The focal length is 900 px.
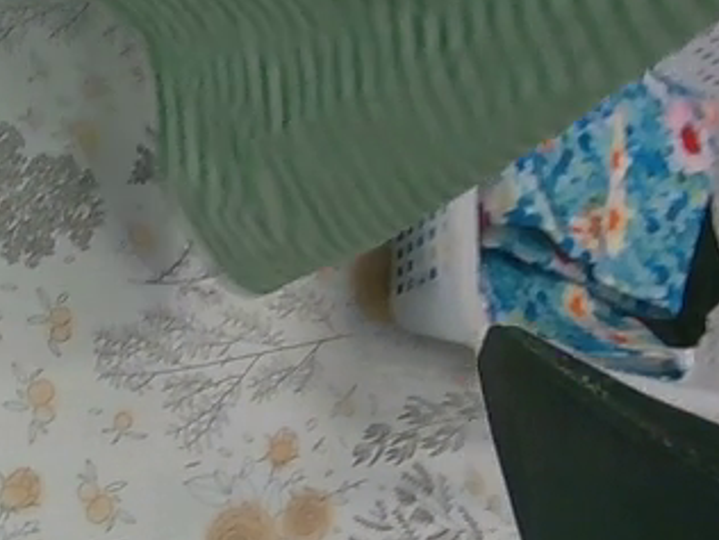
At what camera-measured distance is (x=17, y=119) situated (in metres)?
0.415

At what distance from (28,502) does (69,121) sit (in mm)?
184

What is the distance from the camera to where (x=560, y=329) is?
0.531 metres

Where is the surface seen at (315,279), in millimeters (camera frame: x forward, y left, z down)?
(504, 26, 5)

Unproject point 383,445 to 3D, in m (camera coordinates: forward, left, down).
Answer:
(0.511, -0.012, 0.098)

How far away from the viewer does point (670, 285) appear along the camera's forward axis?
0.592 m

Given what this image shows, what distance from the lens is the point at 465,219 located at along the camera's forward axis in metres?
0.435

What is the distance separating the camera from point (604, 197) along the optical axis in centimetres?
56.7

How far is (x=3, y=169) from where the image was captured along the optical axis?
406 mm

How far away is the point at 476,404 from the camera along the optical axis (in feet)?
1.834

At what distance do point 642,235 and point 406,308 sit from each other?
18.2 cm

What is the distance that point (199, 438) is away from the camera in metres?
0.443

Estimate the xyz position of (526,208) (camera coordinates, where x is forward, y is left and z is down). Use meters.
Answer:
(0.502, -0.089, -0.034)

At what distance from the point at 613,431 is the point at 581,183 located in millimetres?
466

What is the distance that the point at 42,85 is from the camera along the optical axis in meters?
0.426

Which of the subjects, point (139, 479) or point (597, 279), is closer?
point (139, 479)

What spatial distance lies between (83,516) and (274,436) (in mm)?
110

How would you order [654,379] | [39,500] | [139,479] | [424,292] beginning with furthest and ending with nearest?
[654,379] → [424,292] → [139,479] → [39,500]

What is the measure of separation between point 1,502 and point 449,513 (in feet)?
0.852

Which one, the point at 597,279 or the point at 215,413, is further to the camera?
the point at 597,279

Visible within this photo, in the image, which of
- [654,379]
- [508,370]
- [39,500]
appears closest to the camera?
[508,370]

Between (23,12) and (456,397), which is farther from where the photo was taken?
(456,397)

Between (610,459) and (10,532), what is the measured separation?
1.115ft
